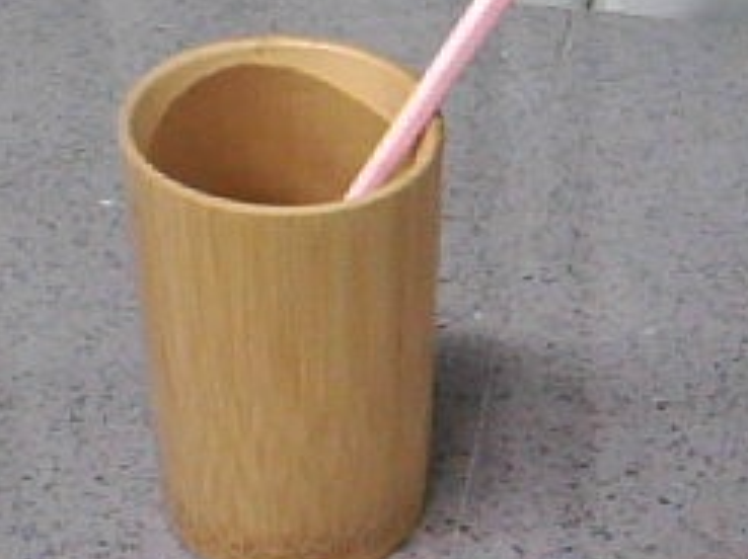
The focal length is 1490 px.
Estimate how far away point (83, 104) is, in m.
0.61
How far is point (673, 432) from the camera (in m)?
0.47
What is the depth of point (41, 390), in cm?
47.7
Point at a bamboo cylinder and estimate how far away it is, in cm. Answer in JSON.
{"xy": [287, 296], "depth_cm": 34.6}
